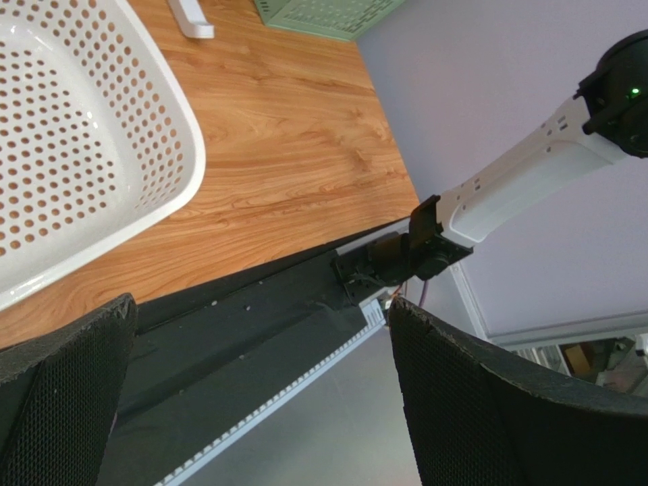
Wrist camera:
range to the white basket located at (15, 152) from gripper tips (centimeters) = 30.3
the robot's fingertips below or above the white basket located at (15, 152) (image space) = below
